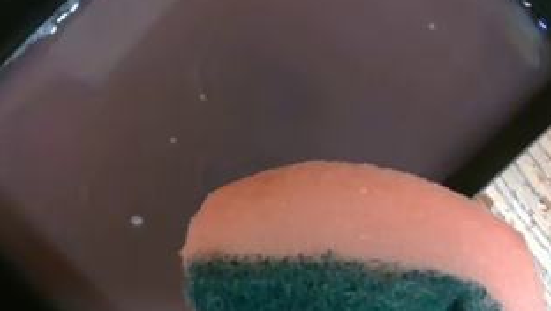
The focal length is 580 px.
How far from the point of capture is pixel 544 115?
9.69 inches

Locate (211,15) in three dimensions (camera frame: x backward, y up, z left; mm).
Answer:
(-271, 62, 28)

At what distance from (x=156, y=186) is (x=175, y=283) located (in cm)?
4.6

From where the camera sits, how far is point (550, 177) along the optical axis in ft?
0.879

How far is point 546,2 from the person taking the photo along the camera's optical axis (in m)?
0.254

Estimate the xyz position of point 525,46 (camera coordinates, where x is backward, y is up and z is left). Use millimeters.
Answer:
(-264, 51, -117)

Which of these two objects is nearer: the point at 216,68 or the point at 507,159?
the point at 507,159

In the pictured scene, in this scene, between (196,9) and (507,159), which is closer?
(507,159)

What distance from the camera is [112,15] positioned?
0.892 ft

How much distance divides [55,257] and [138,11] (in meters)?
0.117

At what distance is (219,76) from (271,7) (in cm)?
3.9

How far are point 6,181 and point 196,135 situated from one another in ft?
0.288

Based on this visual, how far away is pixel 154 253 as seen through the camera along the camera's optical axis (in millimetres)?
270

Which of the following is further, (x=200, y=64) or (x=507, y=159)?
(x=200, y=64)

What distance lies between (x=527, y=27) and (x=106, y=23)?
0.191m

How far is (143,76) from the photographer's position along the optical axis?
10.67 inches

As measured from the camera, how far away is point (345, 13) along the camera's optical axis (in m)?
0.269

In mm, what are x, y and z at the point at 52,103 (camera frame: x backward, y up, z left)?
(-272, 22, 99)

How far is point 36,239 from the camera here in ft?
0.889

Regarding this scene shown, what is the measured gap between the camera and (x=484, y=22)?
0.266 m

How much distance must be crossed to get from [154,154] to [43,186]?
5.2cm
